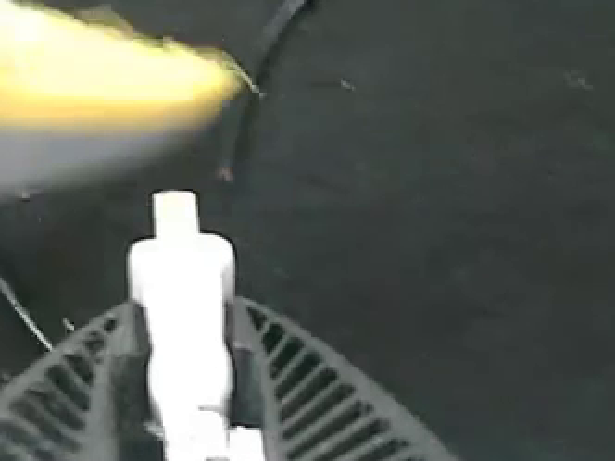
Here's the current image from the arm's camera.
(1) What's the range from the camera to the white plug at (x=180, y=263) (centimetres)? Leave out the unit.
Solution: 12.8
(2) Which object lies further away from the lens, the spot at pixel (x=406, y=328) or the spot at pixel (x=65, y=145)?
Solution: spot at pixel (x=406, y=328)
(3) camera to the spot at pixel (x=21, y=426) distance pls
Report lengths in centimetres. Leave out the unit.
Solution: 9.6
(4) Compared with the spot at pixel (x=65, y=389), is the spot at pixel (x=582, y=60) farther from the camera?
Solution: Yes
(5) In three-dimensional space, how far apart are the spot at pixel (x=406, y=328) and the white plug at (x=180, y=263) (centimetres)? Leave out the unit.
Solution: 8.7
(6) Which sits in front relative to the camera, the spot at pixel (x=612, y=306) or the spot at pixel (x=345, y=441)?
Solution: spot at pixel (x=345, y=441)
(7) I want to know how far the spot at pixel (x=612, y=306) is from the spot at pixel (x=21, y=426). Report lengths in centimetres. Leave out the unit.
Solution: 15.5
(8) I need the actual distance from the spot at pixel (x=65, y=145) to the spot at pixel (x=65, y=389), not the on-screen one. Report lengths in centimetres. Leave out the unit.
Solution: 3.8
